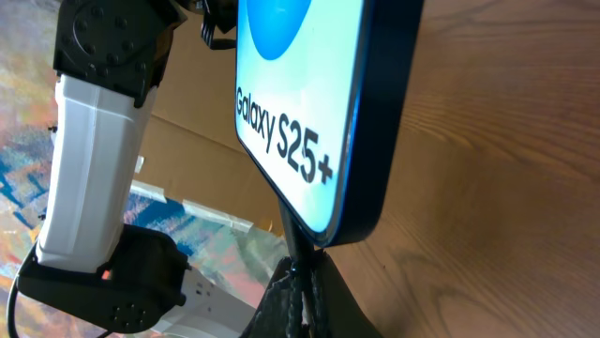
I want to know how far the spot at [498, 201] is from the camera. Answer in inches.
about 16.0 inches

I want to know how far the spot at [545, 62] is from the camera. Answer in inches.
about 16.6 inches

I want to know how far the spot at [452, 189] is from the camera. Answer in inches.
about 18.9 inches

I want to know how far the spot at [143, 201] is from the camera. Answer in inches.
about 36.1 inches

I want to know how far the spot at [92, 279] is from the camera. Answer in inches.
about 10.8 inches

I want to know how far the spot at [95, 230] is from the camera. Answer in inches.
about 10.4 inches

